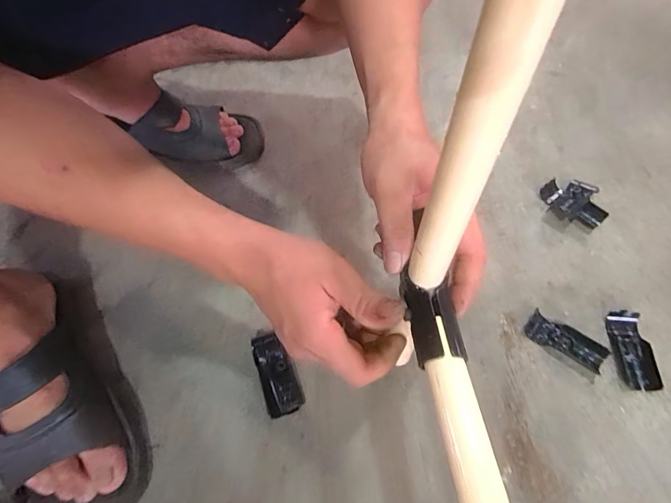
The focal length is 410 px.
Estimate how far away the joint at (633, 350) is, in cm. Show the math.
Edges: (621, 310), (645, 391)
Actual span ≈ 8.8 cm
Span in the image = √((645 - 621)² + (391 - 310)²) = 84 px
Depth = focal length · actual span / span in the image = 410 · 8.8 / 84 = 43.0 cm
